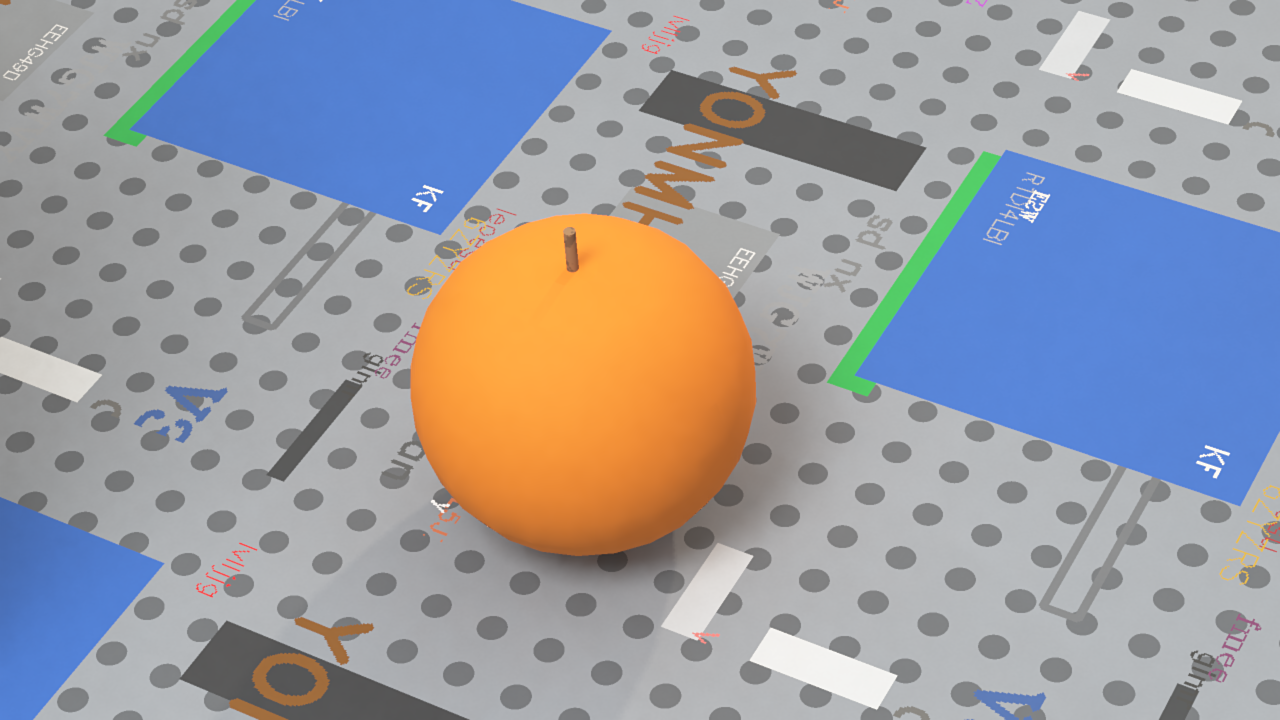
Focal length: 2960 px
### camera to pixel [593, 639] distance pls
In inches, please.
24 in

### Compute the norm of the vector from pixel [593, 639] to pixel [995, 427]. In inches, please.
4 in

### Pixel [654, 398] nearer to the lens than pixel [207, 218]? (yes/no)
yes

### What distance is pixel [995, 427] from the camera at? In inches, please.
26 in

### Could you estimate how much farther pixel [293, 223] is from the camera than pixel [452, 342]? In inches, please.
4 in

